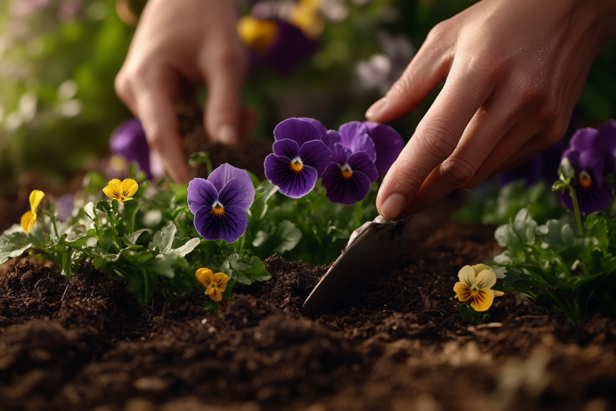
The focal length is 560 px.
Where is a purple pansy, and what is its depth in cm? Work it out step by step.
Position in the image: (350, 165)
Opposite edges: (342, 203), (359, 122)
Span in pixels = √((359 − 342)² + (203 − 122)²) = 83 px
True span ≈ 4.8 cm
Depth = focal length × true span ÷ span in pixels = 560 × 4.8 ÷ 83 = 32.4 cm
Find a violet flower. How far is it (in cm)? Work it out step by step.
Position in the image: (297, 157)
Opposite edges: (290, 196), (303, 120)
Span in pixels = √((303 − 290)² + (196 − 120)²) = 77 px
True span ≈ 4.2 cm
Depth = focal length × true span ÷ span in pixels = 560 × 4.2 ÷ 77 = 30.5 cm
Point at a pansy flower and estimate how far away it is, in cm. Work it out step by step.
Position in the image: (221, 203)
Opposite edges: (213, 239), (230, 165)
Span in pixels = √((230 − 213)² + (239 − 165)²) = 76 px
True span ≈ 4.0 cm
Depth = focal length × true span ÷ span in pixels = 560 × 4.0 ÷ 76 = 29.5 cm
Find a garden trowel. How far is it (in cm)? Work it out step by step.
Position in the image: (359, 262)
Opposite edges: (305, 313), (410, 216)
Span in pixels = √((410 − 305)² + (313 − 216)²) = 143 px
True span ≈ 7.7 cm
Depth = focal length × true span ÷ span in pixels = 560 × 7.7 ÷ 143 = 30.2 cm
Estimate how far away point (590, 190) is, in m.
0.342
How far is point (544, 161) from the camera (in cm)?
46.9
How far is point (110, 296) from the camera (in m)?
0.301
